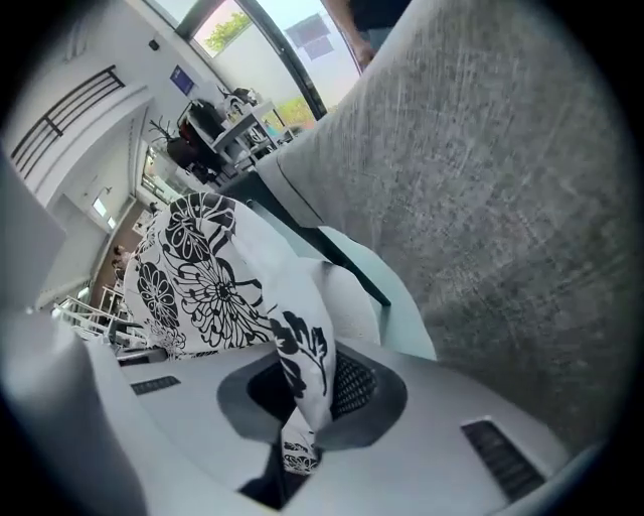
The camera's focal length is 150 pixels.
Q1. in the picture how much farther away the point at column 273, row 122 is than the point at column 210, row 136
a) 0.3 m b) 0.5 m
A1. a)

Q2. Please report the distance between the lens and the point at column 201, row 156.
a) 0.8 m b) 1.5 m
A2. b)

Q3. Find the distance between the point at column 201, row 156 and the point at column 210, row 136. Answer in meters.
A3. 0.3 m

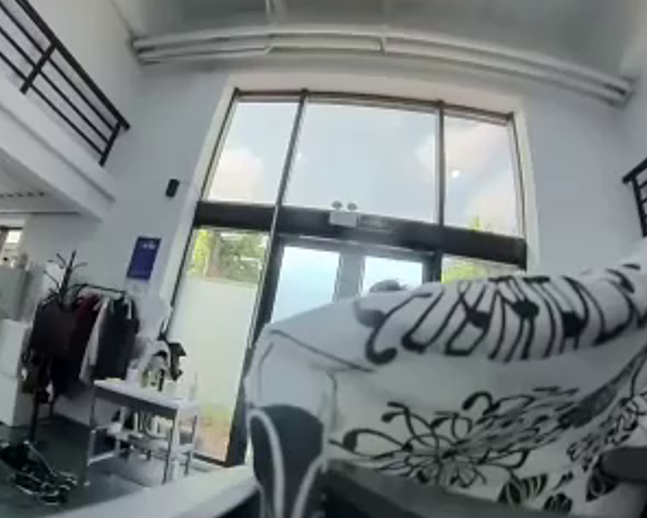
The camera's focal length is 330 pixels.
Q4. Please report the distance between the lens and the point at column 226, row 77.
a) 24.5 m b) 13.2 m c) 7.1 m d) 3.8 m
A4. d)

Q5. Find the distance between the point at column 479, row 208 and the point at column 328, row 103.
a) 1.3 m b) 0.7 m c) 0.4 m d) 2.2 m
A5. d)

